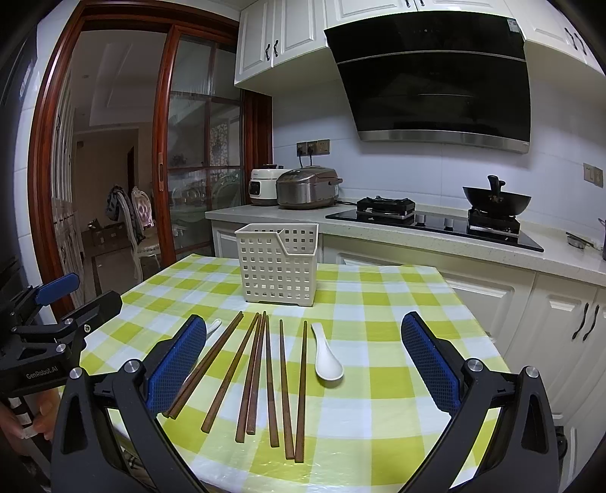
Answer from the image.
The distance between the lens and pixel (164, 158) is 1.084 m.
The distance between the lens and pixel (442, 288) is 0.490 m.
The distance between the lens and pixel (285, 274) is 0.431 m.
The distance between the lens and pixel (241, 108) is 1.467 m.
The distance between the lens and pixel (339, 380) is 0.265 m.
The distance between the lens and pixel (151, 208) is 2.970 m.
